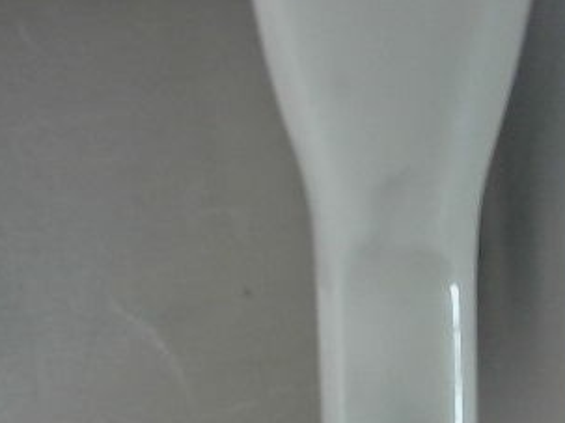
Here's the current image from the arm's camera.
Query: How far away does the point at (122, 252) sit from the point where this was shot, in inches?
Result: Approximately 8.3 in.
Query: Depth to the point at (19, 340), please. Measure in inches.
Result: Around 8.3 in.
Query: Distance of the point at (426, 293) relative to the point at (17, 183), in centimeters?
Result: Best guess: 10.8 cm.
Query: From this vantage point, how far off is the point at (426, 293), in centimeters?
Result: The depth is 13.1 cm.
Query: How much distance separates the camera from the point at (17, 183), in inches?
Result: It's 7.9 in away.
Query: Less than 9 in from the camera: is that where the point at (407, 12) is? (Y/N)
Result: Y
